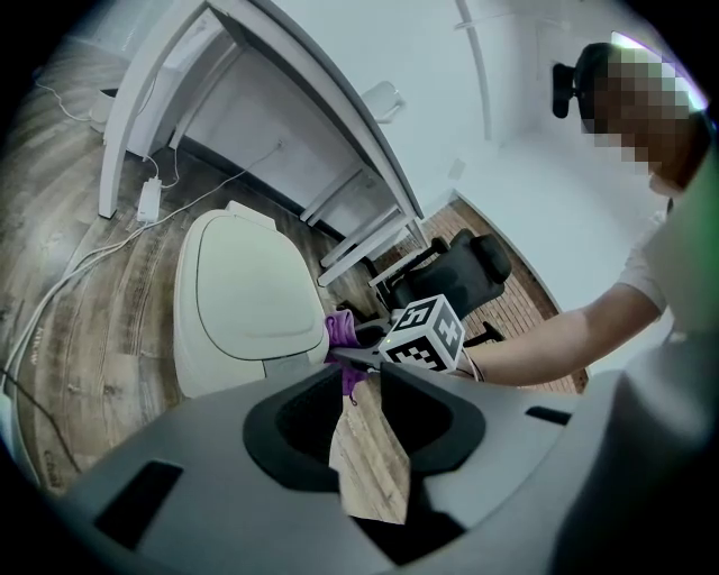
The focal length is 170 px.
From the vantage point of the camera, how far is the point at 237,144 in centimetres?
76.5

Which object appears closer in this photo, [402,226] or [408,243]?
[402,226]

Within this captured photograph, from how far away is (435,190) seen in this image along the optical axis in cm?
172.9

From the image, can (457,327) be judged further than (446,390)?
Yes

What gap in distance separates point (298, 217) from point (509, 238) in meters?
1.981

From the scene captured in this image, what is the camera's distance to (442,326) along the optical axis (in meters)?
0.171

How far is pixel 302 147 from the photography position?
0.976m

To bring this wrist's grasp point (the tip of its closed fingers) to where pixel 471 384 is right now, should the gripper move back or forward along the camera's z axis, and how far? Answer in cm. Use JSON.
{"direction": "back", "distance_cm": 4.3}

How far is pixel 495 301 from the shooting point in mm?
1378

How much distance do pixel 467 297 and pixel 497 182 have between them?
1.500 m

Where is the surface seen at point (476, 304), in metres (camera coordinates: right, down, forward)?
(0.785, 0.150, 1.007)

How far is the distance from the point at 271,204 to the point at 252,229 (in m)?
1.151

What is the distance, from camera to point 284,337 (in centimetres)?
19.8

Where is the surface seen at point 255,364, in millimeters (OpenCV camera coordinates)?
(-108, 85, 150)

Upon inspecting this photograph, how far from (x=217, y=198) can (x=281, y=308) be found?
3.236ft

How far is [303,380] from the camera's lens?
0.260 ft

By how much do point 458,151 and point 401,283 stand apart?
5.655 feet

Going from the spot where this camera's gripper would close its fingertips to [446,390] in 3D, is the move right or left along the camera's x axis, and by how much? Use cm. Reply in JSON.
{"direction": "right", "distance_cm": 3.2}

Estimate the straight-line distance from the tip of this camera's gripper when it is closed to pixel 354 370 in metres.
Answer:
0.195

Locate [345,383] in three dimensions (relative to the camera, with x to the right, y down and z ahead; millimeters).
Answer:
(-27, 187, 287)

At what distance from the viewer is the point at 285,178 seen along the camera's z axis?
1.115m

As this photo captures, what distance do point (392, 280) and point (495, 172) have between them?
1910 mm

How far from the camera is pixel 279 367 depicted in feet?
0.556

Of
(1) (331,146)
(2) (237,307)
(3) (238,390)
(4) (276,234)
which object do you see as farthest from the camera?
(1) (331,146)

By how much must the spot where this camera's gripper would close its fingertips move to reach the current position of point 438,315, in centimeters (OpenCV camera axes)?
(7.8, -1.8, 6.5)

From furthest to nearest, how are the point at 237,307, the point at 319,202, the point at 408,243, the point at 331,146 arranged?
the point at 408,243, the point at 319,202, the point at 331,146, the point at 237,307

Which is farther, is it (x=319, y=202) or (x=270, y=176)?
(x=319, y=202)
